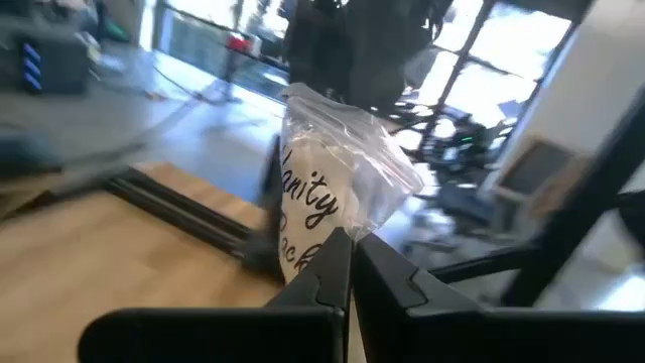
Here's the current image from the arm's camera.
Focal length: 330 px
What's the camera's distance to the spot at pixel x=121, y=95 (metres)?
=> 3.57 m
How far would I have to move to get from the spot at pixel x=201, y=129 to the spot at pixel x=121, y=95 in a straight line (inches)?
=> 39 in
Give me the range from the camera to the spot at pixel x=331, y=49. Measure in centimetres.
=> 27 cm
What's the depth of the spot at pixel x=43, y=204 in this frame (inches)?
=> 21 in
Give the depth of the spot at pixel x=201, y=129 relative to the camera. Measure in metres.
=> 3.51 m
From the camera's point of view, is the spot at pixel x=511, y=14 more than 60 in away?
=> yes
